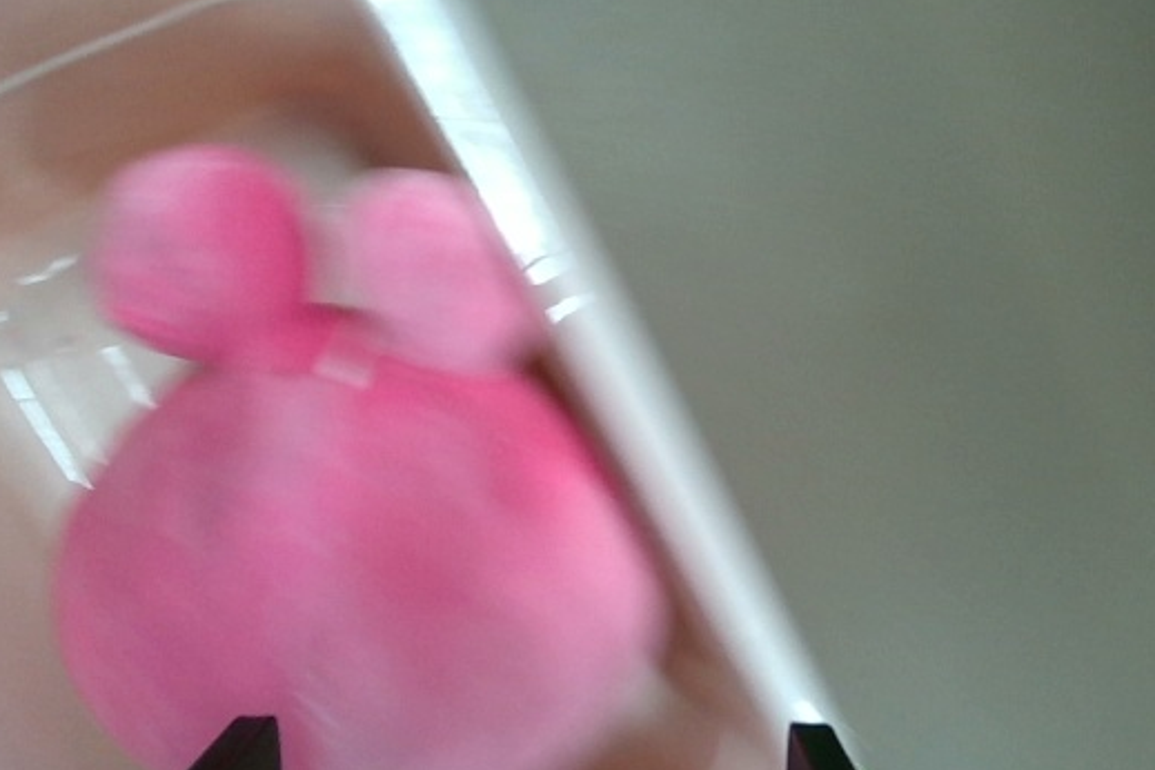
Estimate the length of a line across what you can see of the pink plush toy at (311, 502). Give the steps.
Real size: about 14.2 cm
Endpoints: (98, 478), (640, 540)
Apparent size = sqrt((640 - 98)^2 + (540 - 478)^2) = 546 px
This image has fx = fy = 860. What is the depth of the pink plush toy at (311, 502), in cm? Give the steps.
Distance = focal length * real size / apparent size = 860 * 14.2 / 546 = 22.4 cm
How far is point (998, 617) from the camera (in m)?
0.405
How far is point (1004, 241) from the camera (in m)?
0.378
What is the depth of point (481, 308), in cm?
22.3
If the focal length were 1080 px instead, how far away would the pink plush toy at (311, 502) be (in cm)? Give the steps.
Distance = focal length * real size / apparent size = 1080 * 14.2 / 546 = 28.1 cm
